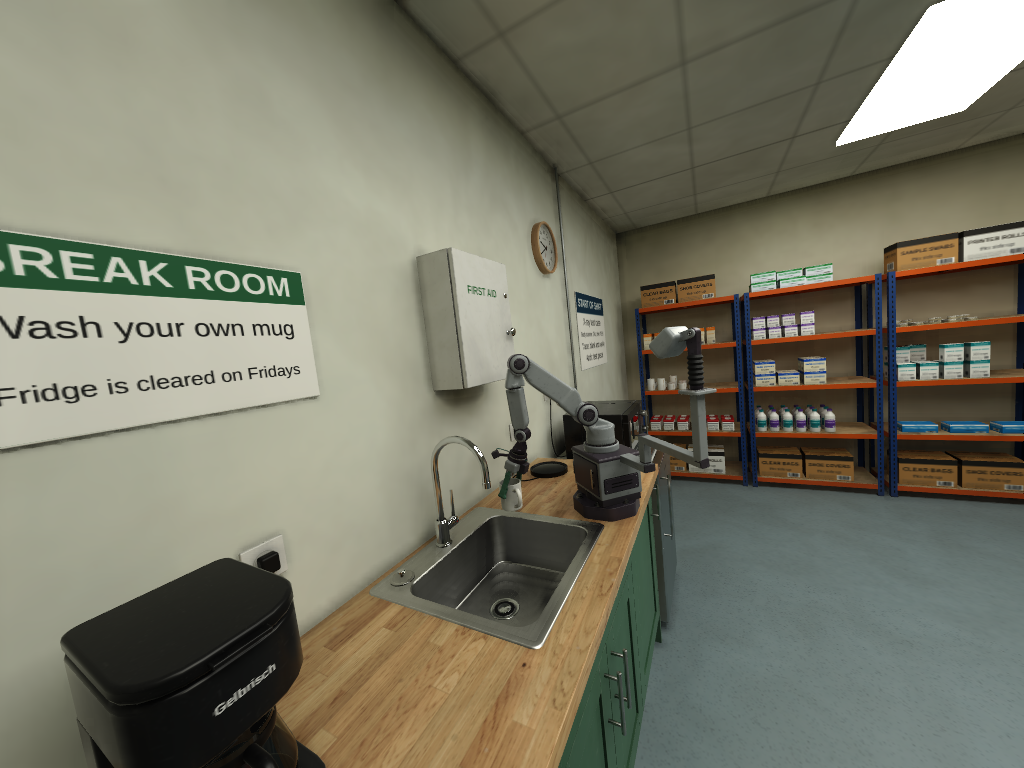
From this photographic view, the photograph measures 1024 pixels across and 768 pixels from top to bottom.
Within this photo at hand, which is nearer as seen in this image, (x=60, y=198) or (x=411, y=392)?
(x=60, y=198)

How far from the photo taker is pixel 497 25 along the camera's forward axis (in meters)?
1.33

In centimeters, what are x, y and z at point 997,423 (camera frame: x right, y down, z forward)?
(361.3, 29.4, 268.2)

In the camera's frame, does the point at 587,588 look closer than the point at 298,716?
No

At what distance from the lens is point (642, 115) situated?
1.96 metres

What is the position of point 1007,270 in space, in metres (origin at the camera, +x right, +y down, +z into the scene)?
(3.831, -0.878, 2.787)

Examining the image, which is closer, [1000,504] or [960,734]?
[960,734]

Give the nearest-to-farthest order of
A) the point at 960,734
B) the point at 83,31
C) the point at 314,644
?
the point at 83,31, the point at 314,644, the point at 960,734

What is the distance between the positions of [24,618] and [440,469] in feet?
2.91

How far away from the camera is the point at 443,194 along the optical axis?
54.07 inches

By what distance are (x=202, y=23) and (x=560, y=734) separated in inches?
57.33

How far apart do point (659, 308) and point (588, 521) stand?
2909mm

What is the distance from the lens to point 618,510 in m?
1.20

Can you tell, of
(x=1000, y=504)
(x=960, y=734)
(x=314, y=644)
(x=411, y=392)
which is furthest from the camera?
(x=1000, y=504)

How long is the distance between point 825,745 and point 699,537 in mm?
1407

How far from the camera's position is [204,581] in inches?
20.52

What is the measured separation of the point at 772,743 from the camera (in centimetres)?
130.5

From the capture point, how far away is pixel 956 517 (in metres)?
2.56

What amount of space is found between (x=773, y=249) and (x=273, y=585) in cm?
437.4

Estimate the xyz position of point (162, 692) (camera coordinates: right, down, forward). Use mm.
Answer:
(-344, 303, 355)

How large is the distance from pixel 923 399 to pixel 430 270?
4.28m

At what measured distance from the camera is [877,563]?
217.8 centimetres

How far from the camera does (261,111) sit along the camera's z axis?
2.660ft
